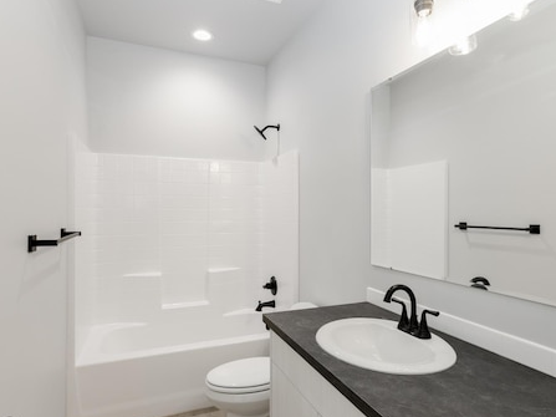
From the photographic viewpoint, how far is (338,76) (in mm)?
2077

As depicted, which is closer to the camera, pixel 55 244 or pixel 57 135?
pixel 55 244

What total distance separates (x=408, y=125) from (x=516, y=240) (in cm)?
69

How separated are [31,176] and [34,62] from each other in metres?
0.48

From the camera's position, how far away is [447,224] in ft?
4.40

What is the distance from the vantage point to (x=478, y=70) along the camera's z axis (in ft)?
4.01

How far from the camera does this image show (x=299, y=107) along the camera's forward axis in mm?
2639

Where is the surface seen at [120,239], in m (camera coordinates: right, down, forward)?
(-1.30, 0.26, 2.93)

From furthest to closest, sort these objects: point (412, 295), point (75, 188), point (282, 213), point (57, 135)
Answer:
point (282, 213) → point (75, 188) → point (57, 135) → point (412, 295)

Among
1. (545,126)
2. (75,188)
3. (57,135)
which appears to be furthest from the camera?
(75,188)

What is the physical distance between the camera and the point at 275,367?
1.49m

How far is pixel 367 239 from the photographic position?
1796 mm

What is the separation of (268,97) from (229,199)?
3.38 feet

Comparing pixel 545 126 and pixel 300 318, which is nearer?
pixel 545 126

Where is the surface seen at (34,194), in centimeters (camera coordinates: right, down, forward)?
(-100, -5, 148)

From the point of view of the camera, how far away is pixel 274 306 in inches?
116

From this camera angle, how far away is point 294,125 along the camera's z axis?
2.73 m

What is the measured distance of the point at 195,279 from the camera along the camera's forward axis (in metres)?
3.12

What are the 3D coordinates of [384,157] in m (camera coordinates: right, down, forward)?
(0.52, -0.24, 1.67)

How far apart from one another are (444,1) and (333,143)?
936 millimetres

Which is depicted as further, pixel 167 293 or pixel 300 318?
pixel 167 293

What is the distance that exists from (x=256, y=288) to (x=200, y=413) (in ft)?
3.90

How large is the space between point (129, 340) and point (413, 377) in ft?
8.08
